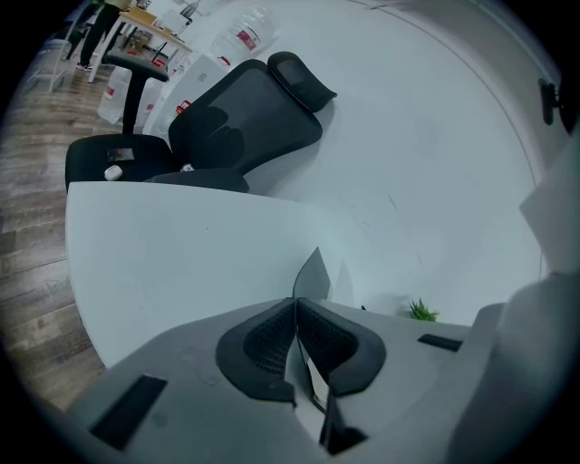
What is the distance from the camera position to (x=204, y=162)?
1.503 ft

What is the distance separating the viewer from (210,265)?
116mm

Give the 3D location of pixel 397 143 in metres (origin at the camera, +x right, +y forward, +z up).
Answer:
(0.407, 0.398, 0.335)

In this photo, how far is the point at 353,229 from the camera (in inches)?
20.09

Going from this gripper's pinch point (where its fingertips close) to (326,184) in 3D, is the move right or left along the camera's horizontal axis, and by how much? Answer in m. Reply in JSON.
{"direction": "right", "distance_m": 0.131}

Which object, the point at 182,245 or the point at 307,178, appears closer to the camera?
the point at 182,245

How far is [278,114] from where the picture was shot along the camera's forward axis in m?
0.437

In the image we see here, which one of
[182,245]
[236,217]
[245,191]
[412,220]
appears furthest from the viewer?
[412,220]

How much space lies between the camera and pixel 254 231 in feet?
0.646

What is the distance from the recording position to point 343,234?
1.730 ft

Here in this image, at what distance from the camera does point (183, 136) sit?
1.372 ft

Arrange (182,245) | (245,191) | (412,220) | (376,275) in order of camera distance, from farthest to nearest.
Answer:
(376,275) → (412,220) → (245,191) → (182,245)

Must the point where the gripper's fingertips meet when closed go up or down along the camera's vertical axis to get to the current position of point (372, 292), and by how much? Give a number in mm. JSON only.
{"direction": "down", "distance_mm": 214}

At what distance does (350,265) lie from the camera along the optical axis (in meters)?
0.534

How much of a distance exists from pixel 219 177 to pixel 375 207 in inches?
20.27

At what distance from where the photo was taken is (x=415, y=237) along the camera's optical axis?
1.398 ft

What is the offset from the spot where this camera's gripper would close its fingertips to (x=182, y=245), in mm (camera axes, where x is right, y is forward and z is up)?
(-103, -10, 40)

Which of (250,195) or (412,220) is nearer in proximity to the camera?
(250,195)

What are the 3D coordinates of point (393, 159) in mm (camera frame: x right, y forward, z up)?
(387, 415, 272)

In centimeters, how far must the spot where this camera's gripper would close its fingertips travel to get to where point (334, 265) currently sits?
42.0

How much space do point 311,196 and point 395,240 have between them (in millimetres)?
381

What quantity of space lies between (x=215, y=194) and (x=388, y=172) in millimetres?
564

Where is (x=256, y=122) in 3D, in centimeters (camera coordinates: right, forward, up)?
(-13.8, 44.1, 41.7)

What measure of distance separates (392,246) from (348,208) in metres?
0.234

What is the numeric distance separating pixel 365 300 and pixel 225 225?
63.4 centimetres

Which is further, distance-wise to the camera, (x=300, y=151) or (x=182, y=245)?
(x=300, y=151)

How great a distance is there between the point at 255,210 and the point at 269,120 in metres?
0.446
